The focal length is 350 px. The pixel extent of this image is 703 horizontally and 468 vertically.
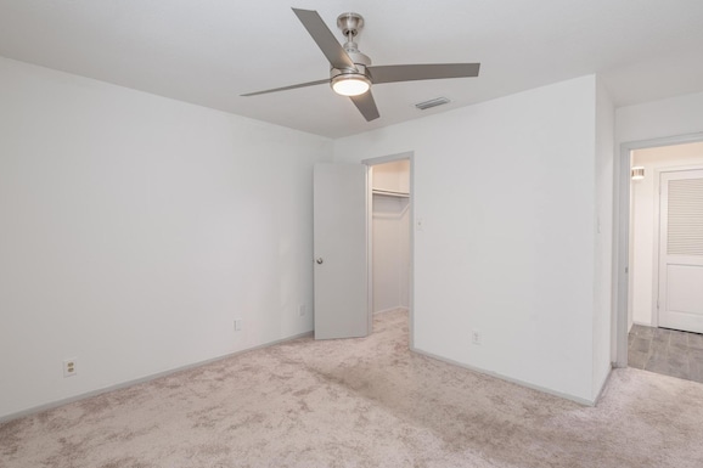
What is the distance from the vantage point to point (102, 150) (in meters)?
2.78

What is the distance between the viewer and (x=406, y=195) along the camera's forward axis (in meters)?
5.55

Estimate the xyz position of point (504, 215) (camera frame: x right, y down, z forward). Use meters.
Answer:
(1.32, -0.16, 3.08)

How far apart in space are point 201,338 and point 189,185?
4.79ft

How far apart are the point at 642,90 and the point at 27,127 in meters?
4.67

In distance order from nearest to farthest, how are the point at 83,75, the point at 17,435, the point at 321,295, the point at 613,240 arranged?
the point at 17,435
the point at 83,75
the point at 613,240
the point at 321,295

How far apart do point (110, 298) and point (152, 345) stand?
553 mm

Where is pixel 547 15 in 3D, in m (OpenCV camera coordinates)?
(1.03, -1.15, 1.85)

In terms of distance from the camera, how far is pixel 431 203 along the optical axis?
11.8 ft

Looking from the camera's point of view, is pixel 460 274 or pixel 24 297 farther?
pixel 460 274

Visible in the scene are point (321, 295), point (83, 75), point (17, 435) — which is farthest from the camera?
point (321, 295)

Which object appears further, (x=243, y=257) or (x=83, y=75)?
(x=243, y=257)

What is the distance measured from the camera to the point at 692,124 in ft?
9.63

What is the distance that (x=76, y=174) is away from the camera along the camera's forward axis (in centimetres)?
266

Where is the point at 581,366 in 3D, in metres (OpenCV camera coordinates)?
(1.73, 1.00, 2.68)

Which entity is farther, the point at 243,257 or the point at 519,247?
the point at 243,257

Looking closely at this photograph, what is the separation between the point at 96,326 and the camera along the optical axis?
2.77m

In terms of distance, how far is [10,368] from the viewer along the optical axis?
2.41 m

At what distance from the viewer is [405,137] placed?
12.5ft

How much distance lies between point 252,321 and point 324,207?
4.92ft

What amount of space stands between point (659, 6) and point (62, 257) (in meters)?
4.00

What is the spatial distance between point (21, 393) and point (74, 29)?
7.97 feet

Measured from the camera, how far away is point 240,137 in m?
3.65
